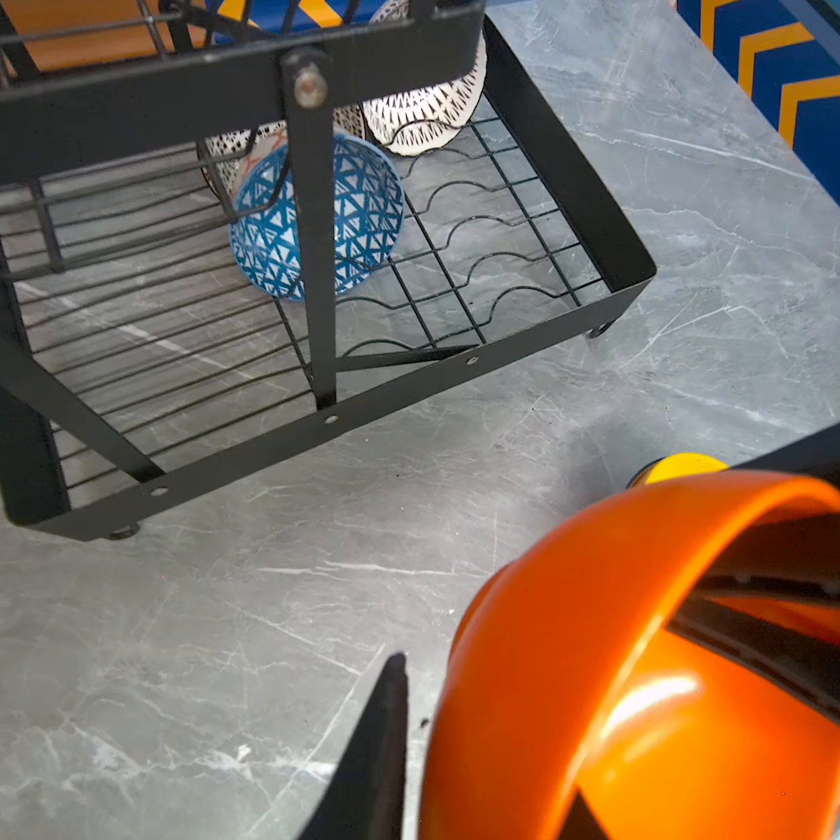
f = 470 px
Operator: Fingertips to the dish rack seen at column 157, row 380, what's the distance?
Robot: I estimate 12 inches.
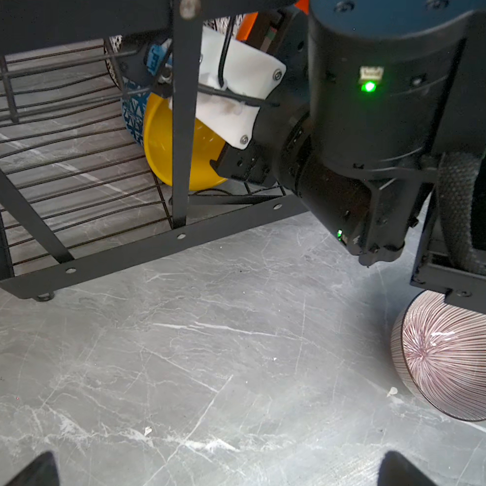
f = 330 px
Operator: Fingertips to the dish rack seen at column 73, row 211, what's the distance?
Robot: I estimate 12 inches.
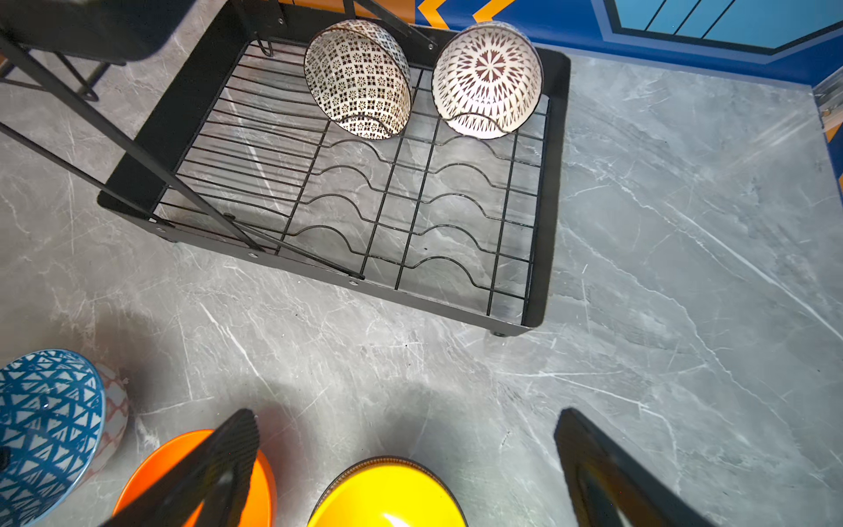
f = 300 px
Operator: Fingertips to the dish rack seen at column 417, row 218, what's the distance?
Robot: I estimate 10 inches.
